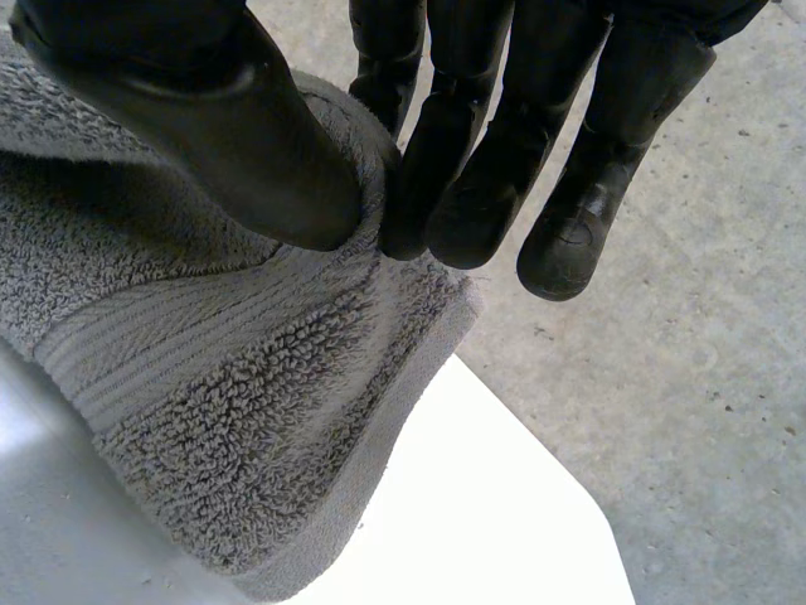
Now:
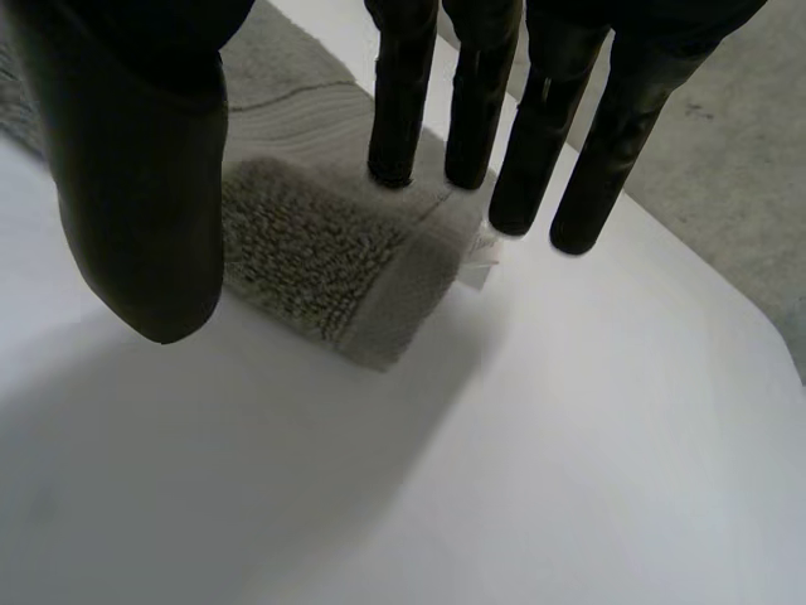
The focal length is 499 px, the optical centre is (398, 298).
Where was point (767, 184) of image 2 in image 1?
[592, 396]
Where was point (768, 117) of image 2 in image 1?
[591, 346]
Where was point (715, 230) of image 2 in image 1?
[557, 427]
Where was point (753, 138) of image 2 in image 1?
[581, 359]
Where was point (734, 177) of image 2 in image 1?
[570, 387]
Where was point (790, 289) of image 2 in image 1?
[612, 481]
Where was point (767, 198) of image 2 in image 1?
[593, 406]
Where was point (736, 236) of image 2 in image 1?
[572, 434]
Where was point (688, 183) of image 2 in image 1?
[537, 387]
